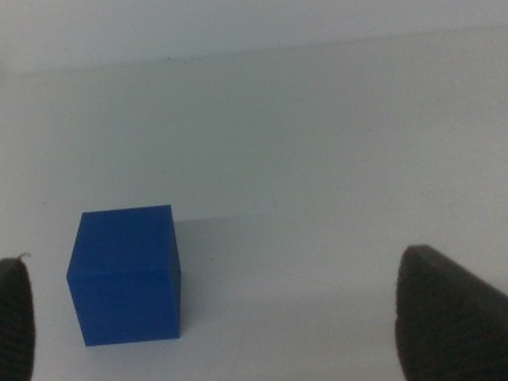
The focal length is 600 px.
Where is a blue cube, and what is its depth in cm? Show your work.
Pixel: (125, 272)
Opposite edges: (117, 210), (130, 341)
Span in pixels = √((130 − 117)² + (341 − 210)²) = 132 px
Real span ≈ 6.8 cm
Depth = focal length × real span / span in pixels = 600 × 6.8 / 132 = 30.9 cm
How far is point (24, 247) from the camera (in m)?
0.393
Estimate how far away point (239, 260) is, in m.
0.360
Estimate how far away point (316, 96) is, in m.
0.528
